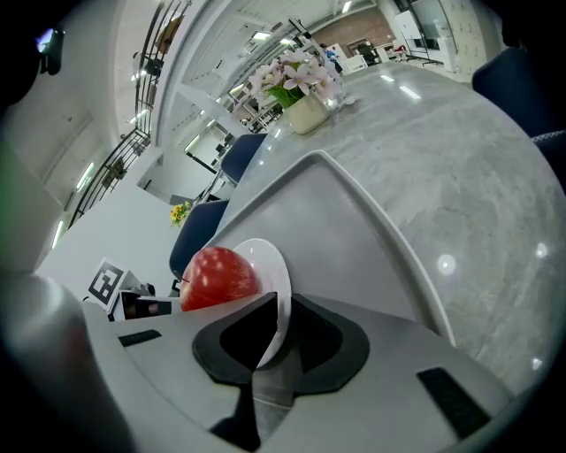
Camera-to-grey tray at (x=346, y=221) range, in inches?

The estimated depth of the grey tray at (x=346, y=221) from the camera is 4.7 in.

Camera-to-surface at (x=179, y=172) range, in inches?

The estimated depth of the surface at (x=179, y=172) from the camera is 161.4 in.

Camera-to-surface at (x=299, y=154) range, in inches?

The estimated depth of the surface at (x=299, y=154) from the camera is 10.4 in.

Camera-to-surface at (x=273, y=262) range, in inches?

The estimated depth of the surface at (x=273, y=262) from the camera is 5.4 in.

